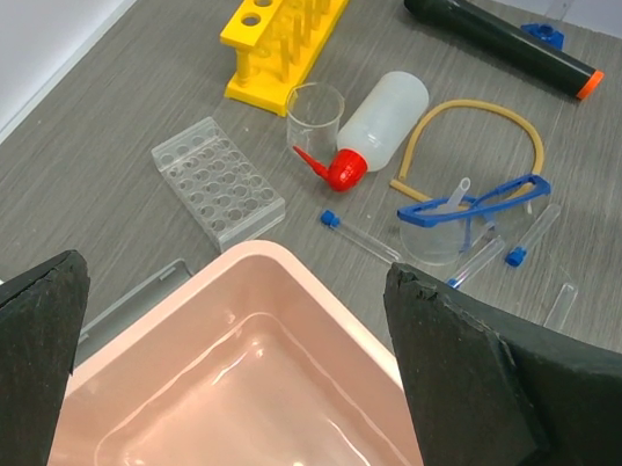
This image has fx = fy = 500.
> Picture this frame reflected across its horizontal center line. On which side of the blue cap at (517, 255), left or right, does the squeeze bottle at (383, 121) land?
left
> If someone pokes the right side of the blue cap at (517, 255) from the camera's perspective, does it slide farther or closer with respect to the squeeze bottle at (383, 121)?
closer
